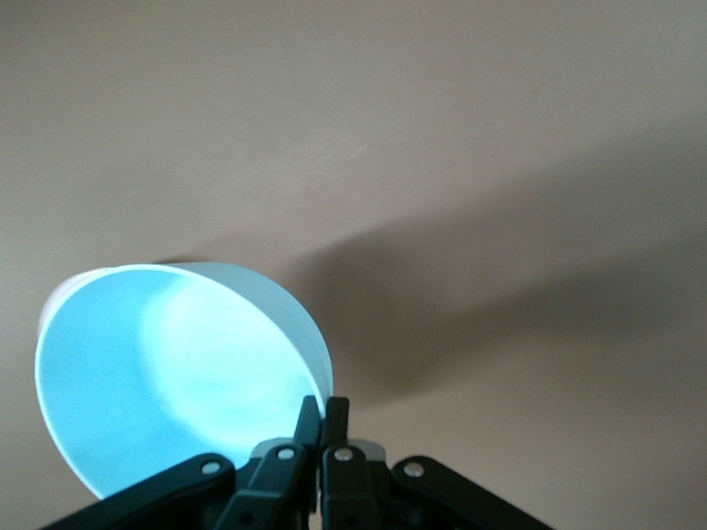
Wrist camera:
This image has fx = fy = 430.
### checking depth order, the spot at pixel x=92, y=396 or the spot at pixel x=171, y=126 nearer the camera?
the spot at pixel x=92, y=396

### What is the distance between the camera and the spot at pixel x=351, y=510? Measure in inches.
around 3.5 inches

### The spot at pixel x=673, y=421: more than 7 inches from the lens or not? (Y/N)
Y

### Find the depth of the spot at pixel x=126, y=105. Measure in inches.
around 11.7 inches

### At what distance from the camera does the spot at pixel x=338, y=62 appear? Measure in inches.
around 10.5 inches

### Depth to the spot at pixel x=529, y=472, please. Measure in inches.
around 11.7 inches

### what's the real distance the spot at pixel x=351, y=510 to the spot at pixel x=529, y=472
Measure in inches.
around 10.2 inches

